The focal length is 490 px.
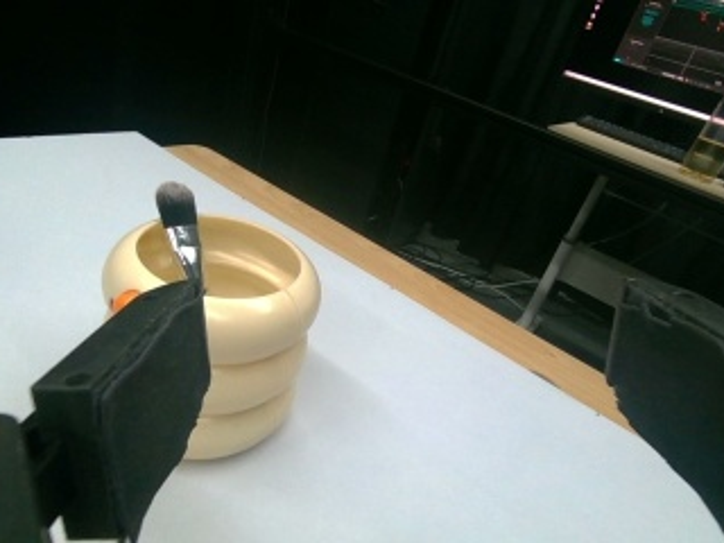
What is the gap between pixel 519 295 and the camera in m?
2.044

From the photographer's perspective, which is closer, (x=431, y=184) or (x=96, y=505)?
(x=96, y=505)

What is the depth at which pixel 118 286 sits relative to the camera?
0.210 meters

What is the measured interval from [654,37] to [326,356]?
146.4cm

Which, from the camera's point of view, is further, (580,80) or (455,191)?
(455,191)

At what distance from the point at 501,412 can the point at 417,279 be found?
8.22 inches

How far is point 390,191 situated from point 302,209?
3.726ft

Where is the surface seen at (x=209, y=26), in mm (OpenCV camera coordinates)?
(-349, -562, 1120)

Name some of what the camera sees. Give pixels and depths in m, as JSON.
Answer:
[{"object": "brush", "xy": [182, 231], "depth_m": 0.254}, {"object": "holder", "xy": [225, 340], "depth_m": 0.211}]

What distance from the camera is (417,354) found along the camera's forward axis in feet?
1.257

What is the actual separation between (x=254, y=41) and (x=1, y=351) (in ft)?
3.867

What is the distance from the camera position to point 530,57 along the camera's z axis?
184.3 centimetres

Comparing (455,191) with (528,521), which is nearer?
(528,521)

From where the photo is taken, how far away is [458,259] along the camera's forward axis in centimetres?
217.7

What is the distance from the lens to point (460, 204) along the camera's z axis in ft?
7.133

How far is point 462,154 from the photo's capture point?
2083mm

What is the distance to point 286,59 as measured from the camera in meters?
1.439

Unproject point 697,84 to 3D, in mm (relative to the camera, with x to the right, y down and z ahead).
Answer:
(911, -507, 1320)
